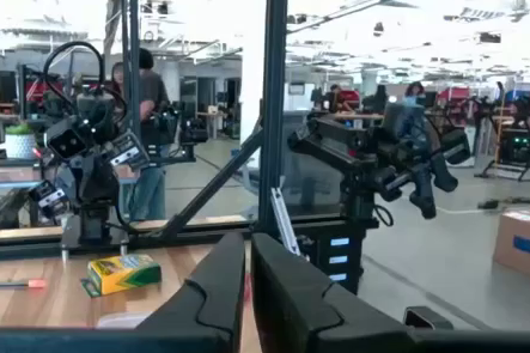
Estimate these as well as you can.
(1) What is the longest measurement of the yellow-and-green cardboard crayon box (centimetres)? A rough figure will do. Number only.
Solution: 11
